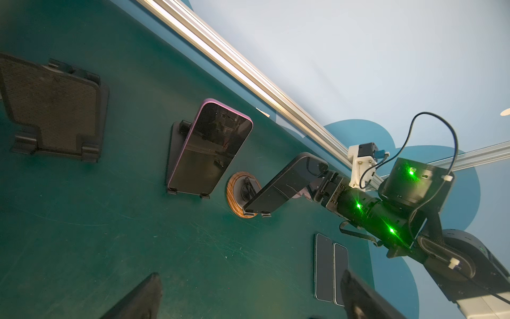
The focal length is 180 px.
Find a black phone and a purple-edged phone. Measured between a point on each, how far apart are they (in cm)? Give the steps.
Black phone: pixel (281, 185), depth ≈ 27.7 cm
Purple-edged phone: pixel (210, 149), depth ≈ 23.8 cm
Difference in the image plane ≈ 11.3 cm
Depth difference = 27.7 - 23.8 = 3.9 cm
Straight-line distance = √(difference in the image plane² + depth difference²) = √(11.3² + 3.9²) = 12.0 cm
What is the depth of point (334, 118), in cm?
49.7
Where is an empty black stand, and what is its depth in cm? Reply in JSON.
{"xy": [52, 110], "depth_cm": 17.9}
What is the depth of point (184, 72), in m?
0.366
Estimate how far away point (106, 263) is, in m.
0.219
